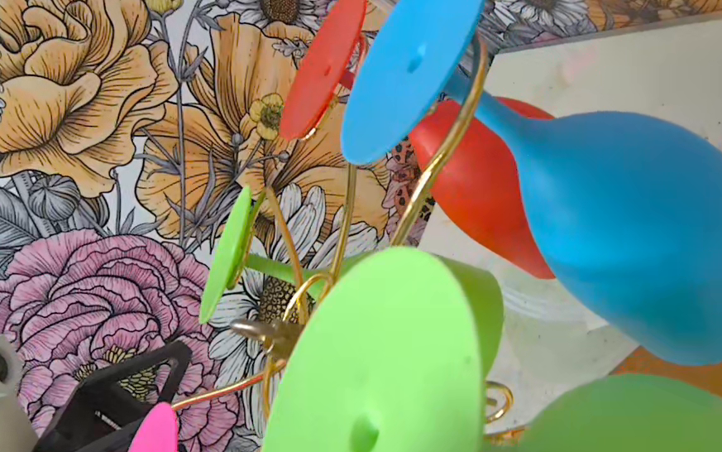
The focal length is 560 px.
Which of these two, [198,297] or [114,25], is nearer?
[114,25]

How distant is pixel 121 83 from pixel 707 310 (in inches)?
26.75

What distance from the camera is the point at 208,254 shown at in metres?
0.764

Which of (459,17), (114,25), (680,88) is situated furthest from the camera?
(114,25)

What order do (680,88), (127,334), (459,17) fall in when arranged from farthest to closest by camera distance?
(127,334), (680,88), (459,17)

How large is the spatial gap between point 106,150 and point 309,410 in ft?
2.078

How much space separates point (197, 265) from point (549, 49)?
0.527 meters

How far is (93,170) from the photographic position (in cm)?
70.4

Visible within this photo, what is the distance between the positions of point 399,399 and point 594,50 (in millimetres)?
593

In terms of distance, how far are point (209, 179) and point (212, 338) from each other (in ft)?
0.650

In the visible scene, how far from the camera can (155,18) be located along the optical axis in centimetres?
70.3

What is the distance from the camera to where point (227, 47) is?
73.6 cm

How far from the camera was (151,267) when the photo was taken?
2.435 ft

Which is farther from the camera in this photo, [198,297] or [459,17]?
[198,297]

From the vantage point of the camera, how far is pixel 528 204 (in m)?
0.206

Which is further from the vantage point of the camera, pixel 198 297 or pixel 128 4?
pixel 198 297

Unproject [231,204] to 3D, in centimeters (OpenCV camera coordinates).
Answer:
(-16.7, -2.8, 76.4)

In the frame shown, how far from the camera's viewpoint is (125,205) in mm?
721

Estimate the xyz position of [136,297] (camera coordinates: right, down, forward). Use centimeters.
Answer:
(-27.4, 8.0, 74.0)

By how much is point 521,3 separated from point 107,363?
2.187 feet

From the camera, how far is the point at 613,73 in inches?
22.34

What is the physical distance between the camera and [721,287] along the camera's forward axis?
0.195m

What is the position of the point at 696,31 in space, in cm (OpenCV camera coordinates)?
(32.2, -17.3, 48.7)
